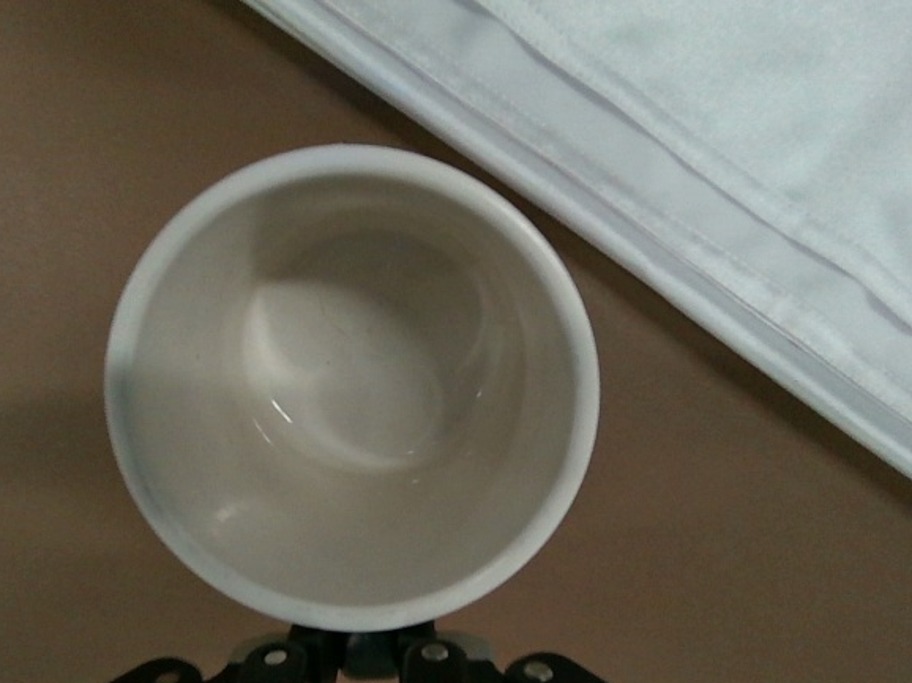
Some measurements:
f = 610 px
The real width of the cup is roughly 9.5 cm.
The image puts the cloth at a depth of 19.8 cm.
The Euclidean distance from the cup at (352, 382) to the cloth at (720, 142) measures 14.3 cm.
